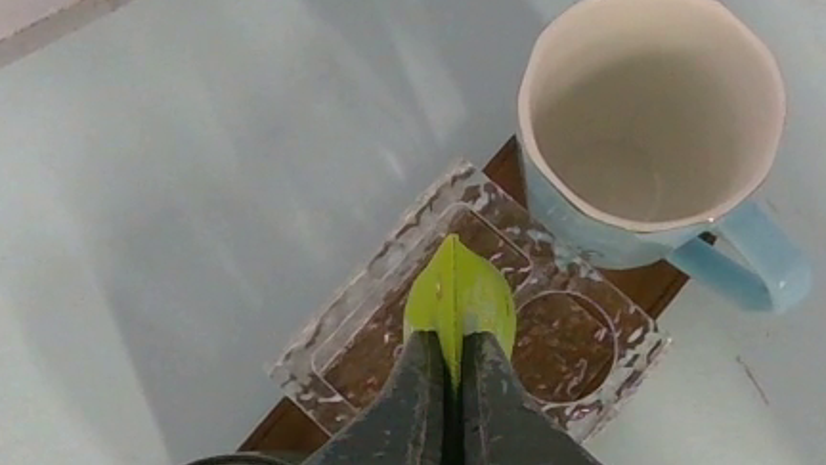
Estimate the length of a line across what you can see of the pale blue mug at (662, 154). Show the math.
Physical size ~ 7.8 cm
Opposite edges: (526, 174), (778, 138)
Size in the image = sqrt((778 - 526)**2 + (174 - 138)**2) = 255 px
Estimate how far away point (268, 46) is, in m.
0.414
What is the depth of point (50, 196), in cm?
40.3
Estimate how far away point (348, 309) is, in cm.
28.0
